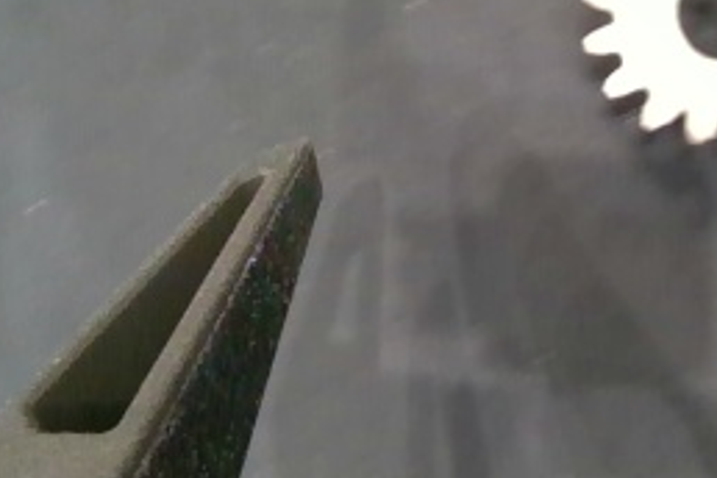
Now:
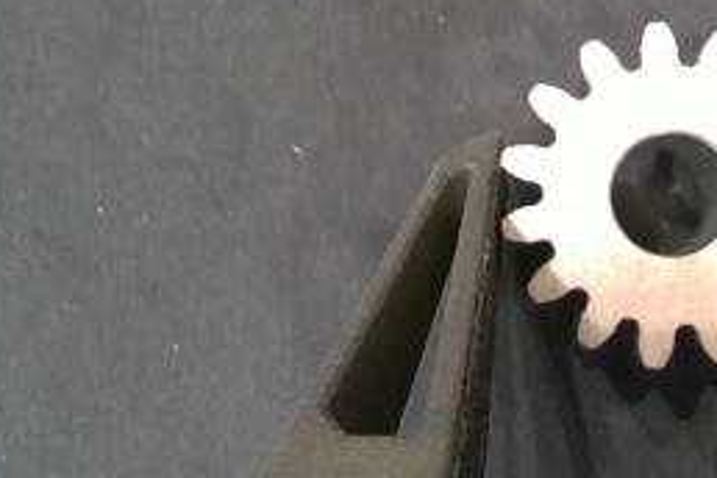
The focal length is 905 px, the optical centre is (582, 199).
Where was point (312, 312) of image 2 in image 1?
[426, 128]
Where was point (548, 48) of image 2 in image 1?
out of view
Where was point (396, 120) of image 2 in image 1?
out of view
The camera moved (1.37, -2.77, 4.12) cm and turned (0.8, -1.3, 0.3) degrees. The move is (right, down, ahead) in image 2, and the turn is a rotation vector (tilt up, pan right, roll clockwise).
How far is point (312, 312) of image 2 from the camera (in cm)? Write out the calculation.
Match in image 1: (426, 128)
Lens distortion: small
Corrected for the turn = (426, 128) rotated by (-0.8, 1.3, -0.3) degrees = (447, 142)
Shift in y = 142 - 312 = -170 px
Pixels from centre = 142 - 199 = -57 px
Depth = (focal length * move down - pixels from centre * move ahead) / shift = (905 * (-2.77) - (-57) * 4.12) / (-170) = (-2506.85 - (-234.84)) / (-170) = -2272.01 / (-170) = 13.4 cm
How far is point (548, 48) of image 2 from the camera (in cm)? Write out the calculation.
Match in image 1: out of view, so can't triangulate
Depth ~ 13.5 cm
